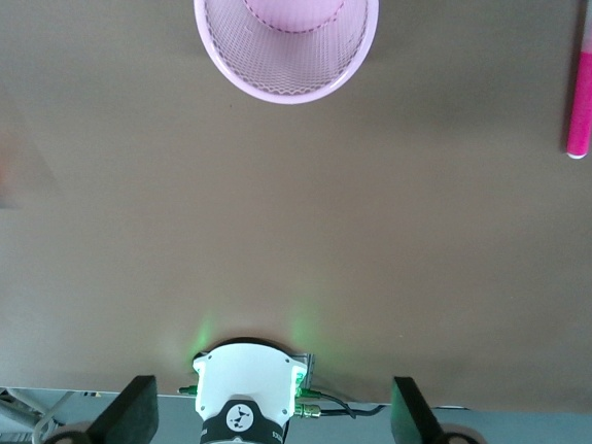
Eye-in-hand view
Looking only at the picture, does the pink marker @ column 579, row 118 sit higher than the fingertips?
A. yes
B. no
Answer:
A
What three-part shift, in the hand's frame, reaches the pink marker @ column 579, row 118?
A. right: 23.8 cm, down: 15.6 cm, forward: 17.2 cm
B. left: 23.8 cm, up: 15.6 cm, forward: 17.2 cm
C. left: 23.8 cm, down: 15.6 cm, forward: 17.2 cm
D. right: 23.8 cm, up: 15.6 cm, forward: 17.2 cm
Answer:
D
